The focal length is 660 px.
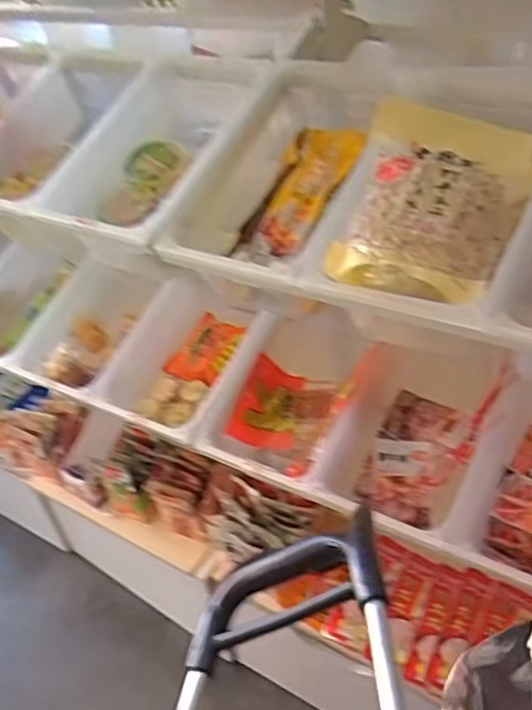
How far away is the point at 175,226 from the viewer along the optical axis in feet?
2.634

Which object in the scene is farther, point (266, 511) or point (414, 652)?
point (266, 511)

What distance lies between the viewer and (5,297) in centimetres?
133.3

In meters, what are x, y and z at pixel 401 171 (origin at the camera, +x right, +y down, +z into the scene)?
(0.140, -0.187, 0.693)

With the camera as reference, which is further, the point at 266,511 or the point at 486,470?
the point at 266,511

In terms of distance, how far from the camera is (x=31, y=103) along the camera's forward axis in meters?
1.267

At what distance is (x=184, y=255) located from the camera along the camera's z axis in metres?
0.750

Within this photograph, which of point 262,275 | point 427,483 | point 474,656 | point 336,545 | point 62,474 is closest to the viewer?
point 474,656

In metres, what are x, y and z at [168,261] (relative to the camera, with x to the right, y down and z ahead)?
(-0.113, -0.107, 0.784)

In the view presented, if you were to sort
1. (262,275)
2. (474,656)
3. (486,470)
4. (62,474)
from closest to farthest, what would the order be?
(474,656), (262,275), (486,470), (62,474)

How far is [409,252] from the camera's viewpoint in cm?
62.0

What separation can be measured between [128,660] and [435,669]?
27.62 inches

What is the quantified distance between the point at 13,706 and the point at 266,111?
1.180 m

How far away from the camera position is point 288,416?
1.009m

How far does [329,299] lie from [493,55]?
317mm

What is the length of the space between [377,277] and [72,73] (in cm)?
77.9

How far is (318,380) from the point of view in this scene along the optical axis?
1067 millimetres

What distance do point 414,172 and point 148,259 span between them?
1.099 ft

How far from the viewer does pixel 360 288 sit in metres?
0.629

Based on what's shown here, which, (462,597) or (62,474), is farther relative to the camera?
(62,474)

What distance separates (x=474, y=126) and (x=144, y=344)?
63.2 centimetres

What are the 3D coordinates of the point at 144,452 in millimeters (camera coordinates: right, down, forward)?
(-213, 176, 1150)

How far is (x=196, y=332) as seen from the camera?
115.4 cm
